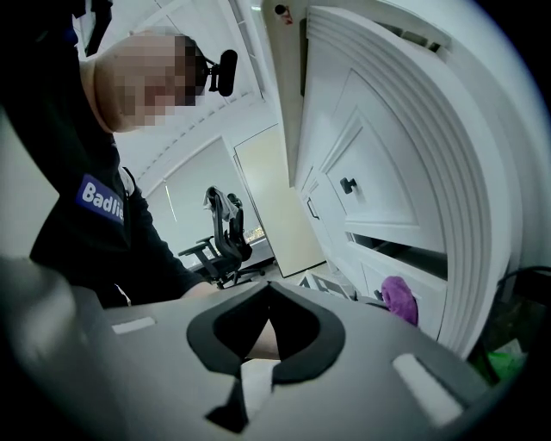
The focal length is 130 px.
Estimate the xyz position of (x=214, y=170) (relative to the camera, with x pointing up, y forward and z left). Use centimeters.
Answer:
(93.2, 229.6, 115.5)

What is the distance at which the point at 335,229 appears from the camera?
461 mm

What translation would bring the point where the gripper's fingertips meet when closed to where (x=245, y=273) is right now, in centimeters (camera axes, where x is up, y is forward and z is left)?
(-73.6, 165.2, 40.8)

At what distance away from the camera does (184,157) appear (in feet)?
7.40

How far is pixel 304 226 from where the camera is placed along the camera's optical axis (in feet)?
4.30

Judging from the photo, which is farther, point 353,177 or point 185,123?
point 185,123

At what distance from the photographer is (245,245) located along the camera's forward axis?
1735mm

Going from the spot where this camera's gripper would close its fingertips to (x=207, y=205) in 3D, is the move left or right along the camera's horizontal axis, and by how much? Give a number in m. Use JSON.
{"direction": "left", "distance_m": 0.685}

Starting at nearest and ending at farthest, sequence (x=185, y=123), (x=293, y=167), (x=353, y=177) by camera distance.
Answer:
1. (x=353, y=177)
2. (x=293, y=167)
3. (x=185, y=123)

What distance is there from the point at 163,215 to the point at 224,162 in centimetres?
197.3

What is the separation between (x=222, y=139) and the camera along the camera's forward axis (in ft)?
7.39

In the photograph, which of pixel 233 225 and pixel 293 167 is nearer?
pixel 293 167

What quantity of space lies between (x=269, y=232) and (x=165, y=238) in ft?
9.15

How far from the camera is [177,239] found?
97.13 inches

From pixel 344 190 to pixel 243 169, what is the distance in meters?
1.59

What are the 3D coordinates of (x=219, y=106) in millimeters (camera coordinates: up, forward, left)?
(2128, 1907, 1039)

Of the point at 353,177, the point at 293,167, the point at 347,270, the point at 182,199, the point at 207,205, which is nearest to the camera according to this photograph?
the point at 353,177

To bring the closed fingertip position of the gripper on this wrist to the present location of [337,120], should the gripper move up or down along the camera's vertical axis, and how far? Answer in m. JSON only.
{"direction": "up", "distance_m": 0.212}

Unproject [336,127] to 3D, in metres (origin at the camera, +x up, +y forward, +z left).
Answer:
(0.154, 0.183, -0.105)

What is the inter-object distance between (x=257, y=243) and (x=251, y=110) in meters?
2.40

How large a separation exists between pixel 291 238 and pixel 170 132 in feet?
9.59

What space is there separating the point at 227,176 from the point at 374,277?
2.48 meters

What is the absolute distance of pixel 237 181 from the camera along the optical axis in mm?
2243

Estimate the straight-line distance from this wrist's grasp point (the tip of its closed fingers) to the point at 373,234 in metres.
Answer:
0.22

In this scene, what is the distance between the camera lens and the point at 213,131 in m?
2.12

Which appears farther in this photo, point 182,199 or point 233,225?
point 182,199

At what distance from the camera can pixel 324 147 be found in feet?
0.85
